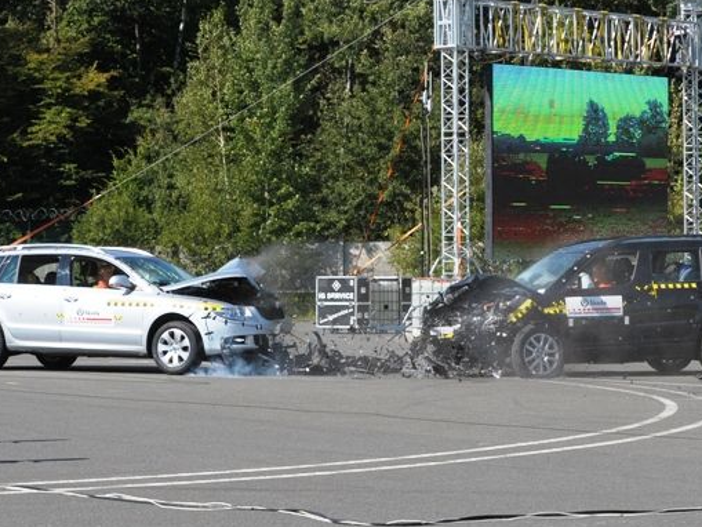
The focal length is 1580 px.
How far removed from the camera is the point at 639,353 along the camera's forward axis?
20410 millimetres

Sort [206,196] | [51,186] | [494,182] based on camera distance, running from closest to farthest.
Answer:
[494,182] < [206,196] < [51,186]

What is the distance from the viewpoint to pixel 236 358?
20588 mm

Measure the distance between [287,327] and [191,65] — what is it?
133 feet

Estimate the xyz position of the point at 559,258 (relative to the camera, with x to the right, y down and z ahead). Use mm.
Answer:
(2784, -65, 21123)

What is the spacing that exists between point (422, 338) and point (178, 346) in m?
3.18

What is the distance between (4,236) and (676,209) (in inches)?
821

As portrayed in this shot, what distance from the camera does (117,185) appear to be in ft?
156

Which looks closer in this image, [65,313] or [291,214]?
[65,313]

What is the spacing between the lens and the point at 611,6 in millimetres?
63100

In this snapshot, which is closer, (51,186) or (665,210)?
(665,210)

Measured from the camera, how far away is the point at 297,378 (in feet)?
66.8

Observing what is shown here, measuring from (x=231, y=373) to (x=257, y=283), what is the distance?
4.18 ft

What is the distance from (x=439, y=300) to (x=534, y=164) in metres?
13.9

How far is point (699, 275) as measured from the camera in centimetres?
2084

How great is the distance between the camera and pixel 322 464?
11.9m

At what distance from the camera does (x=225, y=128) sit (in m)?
58.5

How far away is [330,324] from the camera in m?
33.8

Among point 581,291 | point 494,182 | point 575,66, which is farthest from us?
point 575,66

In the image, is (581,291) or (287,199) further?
(287,199)

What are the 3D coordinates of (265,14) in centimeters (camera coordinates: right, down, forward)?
(-317, -922, 5847)

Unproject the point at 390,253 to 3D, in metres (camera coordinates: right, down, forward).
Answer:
(1.23, -0.32, 48.76)

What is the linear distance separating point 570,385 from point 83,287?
21.7 ft
